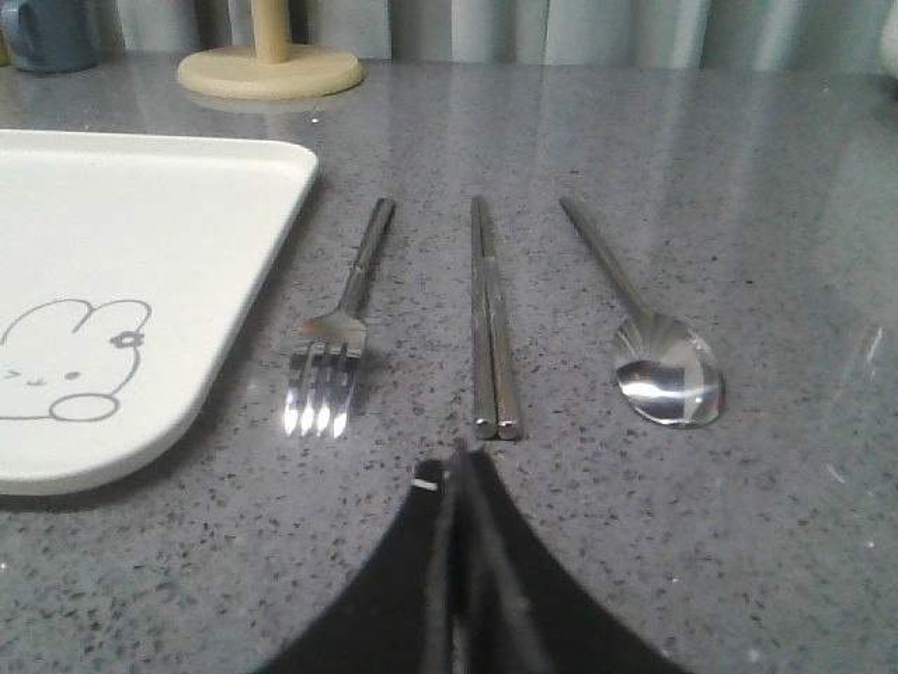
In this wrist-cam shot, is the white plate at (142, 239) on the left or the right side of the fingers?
The answer is left.
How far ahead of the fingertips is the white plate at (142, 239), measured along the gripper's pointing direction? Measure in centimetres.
Estimated 21.0 cm.
